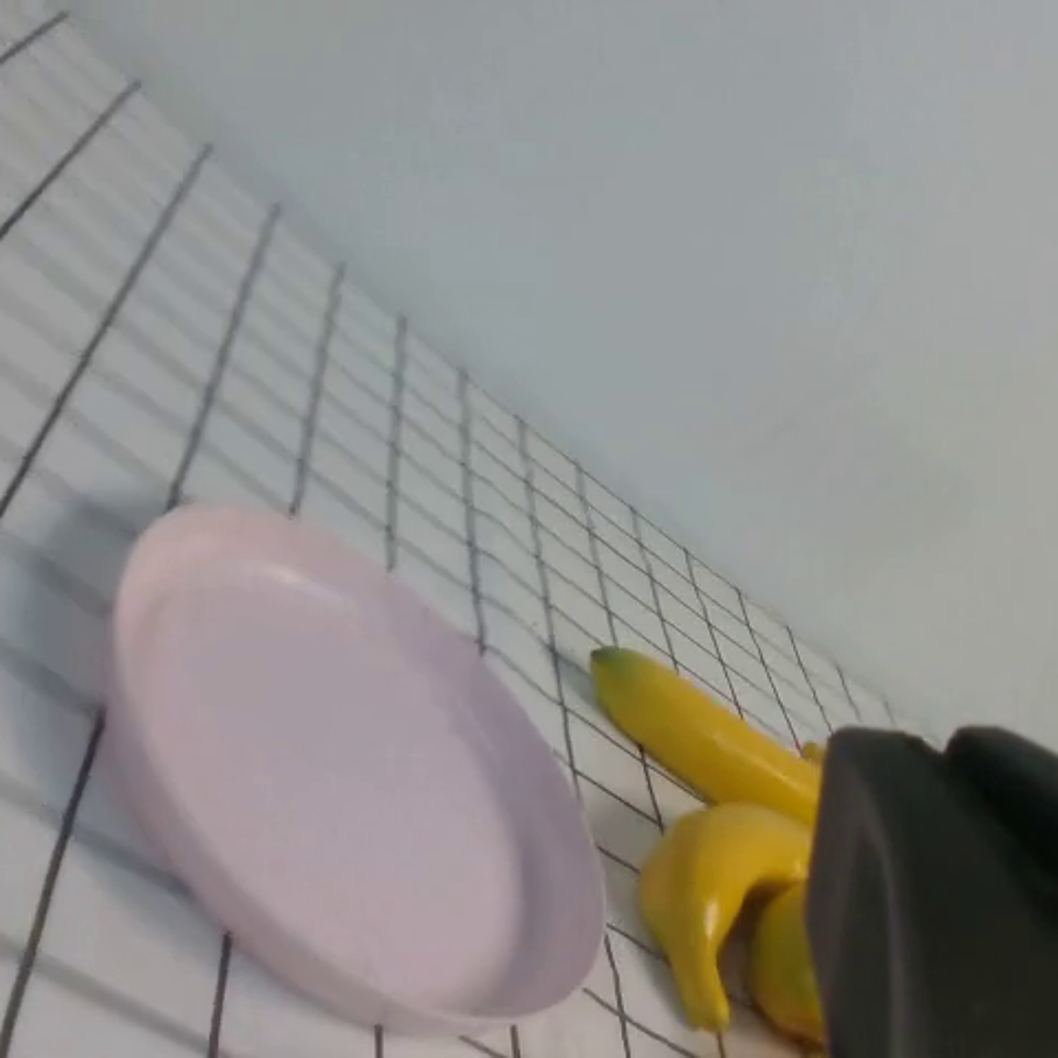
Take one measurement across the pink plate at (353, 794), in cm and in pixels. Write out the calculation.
Actual size ≈ 17.5 cm
Edges: (152, 528), (518, 1016)
Apparent size = √((518 - 152)² + (1016 - 528)²) = 610 px
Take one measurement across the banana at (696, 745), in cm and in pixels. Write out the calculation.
Actual size ≈ 3.4 cm
Edges: (678, 775), (721, 708)
Apparent size = √((721 - 678)² + (775 - 708)²) = 80 px
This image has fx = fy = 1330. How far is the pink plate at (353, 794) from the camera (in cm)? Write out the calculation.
Depth = focal length · actual size / apparent size = 1330 · 17.5 / 610 = 38.2 cm
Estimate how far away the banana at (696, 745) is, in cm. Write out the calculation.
Depth = focal length · actual size / apparent size = 1330 · 3.4 / 80 = 56.5 cm
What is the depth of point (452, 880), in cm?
41.0
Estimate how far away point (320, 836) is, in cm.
38.4
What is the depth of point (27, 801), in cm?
32.1
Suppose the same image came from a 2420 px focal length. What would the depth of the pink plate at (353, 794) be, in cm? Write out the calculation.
Depth = focal length · actual size / apparent size = 2420 · 17.5 / 610 = 69.4 cm
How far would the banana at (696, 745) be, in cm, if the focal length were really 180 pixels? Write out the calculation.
Depth = focal length · actual size / apparent size = 180 · 3.4 / 80 = 7.7 cm
